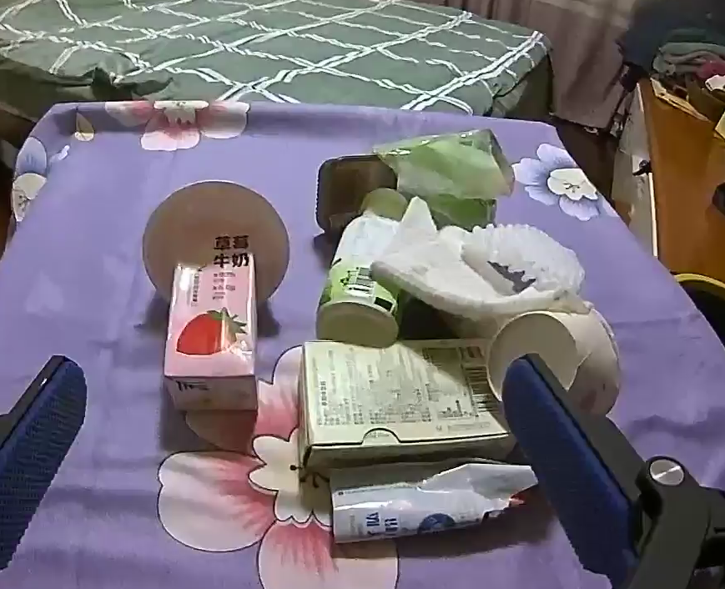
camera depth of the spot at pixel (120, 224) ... 15.7 inches.
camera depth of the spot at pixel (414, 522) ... 9.4 inches.
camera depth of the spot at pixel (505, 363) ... 10.8 inches.
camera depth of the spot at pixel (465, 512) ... 9.6 inches.
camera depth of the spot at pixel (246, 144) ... 21.0 inches.
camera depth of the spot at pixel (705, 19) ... 72.2 inches.
